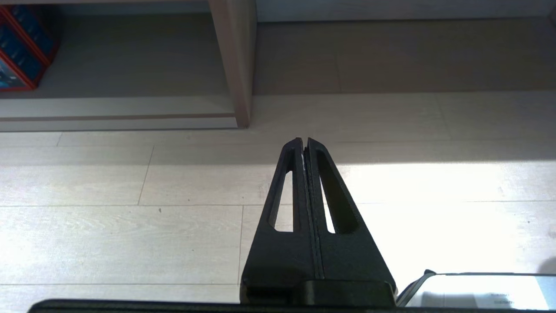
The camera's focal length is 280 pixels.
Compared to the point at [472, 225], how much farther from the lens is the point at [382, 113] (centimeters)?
18.4 cm
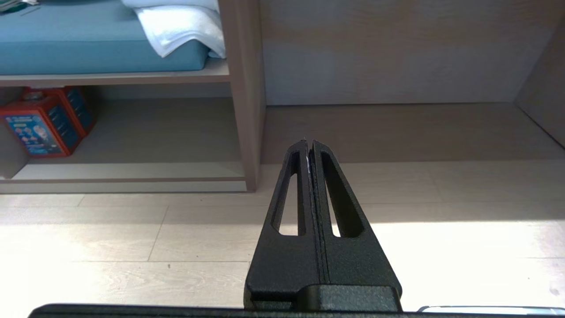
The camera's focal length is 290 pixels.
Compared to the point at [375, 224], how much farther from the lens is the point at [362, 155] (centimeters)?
22.2 cm
